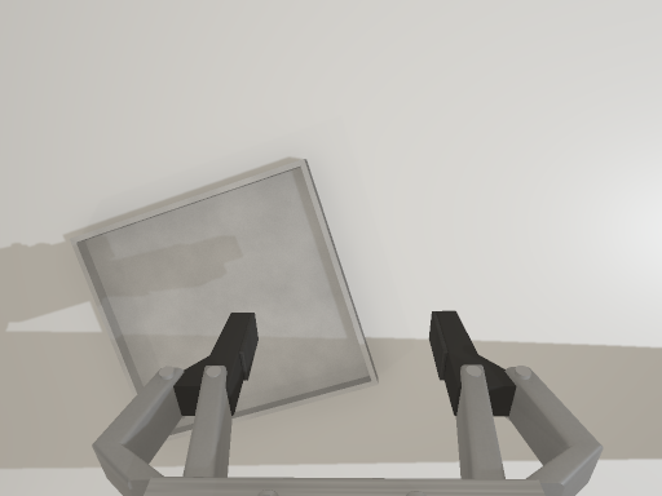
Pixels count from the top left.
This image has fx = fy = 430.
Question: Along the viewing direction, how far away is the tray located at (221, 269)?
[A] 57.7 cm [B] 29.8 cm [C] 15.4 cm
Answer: [B] 29.8 cm

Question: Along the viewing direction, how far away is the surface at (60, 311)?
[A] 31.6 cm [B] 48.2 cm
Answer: [A] 31.6 cm

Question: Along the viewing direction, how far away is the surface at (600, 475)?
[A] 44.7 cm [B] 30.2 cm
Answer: [B] 30.2 cm

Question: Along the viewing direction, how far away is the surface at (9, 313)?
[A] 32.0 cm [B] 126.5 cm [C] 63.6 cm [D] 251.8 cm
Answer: [A] 32.0 cm

